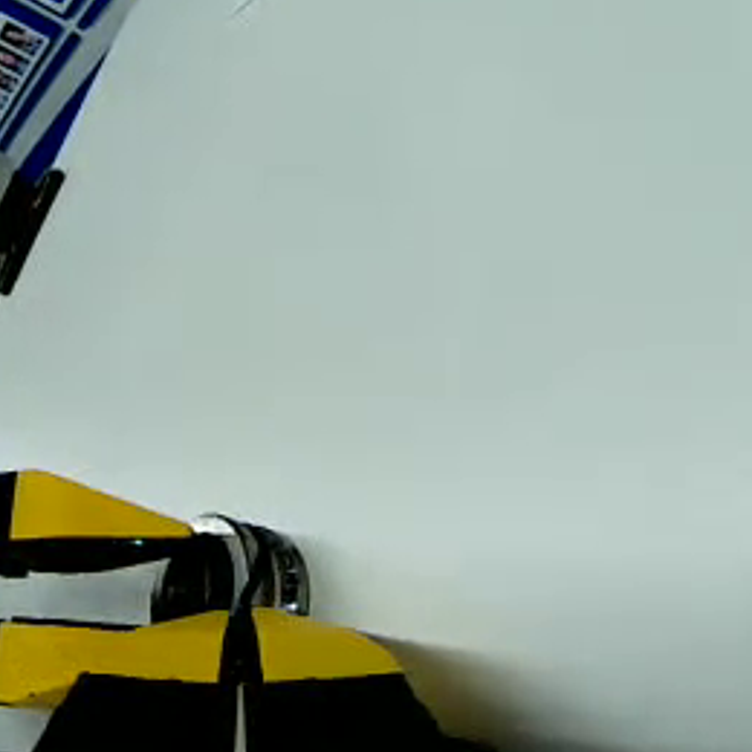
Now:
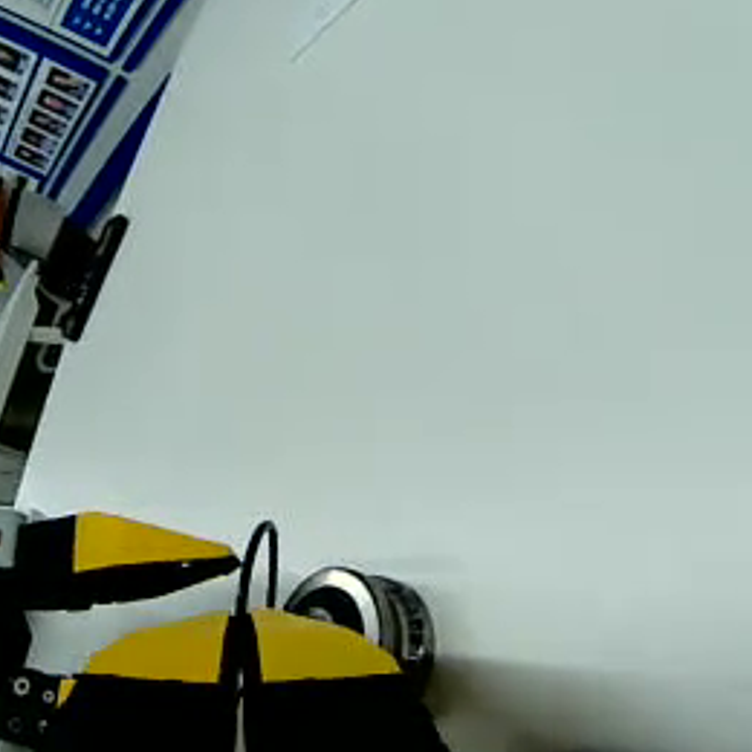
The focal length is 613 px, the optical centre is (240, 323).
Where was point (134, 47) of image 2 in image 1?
[90, 4]
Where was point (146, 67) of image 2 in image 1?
[100, 25]
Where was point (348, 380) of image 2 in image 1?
[255, 333]
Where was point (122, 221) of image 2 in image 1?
[59, 175]
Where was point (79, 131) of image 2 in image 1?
[30, 87]
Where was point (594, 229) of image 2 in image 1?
[508, 186]
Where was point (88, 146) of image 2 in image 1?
[38, 101]
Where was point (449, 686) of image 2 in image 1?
hidden
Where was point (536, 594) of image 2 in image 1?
[427, 559]
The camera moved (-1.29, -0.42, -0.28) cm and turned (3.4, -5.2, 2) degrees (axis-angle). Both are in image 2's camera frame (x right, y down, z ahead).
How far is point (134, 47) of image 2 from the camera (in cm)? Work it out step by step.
Match in image 1: (90, 4)
Lens distortion: too large to triangulate
Depth ~ 259.8 cm
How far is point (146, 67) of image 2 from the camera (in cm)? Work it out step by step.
Match in image 1: (100, 25)
Lens distortion: too large to triangulate
Depth ~ 270.6 cm
